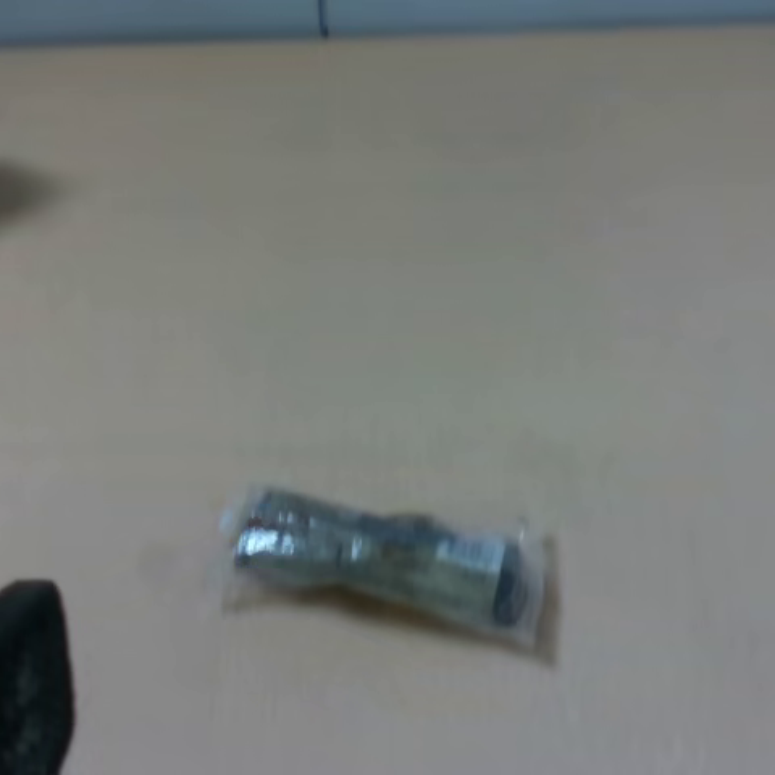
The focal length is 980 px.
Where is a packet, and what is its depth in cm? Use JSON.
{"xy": [389, 565], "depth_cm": 37.0}
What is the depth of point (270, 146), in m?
0.580
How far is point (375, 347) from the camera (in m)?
0.484
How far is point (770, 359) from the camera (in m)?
0.478
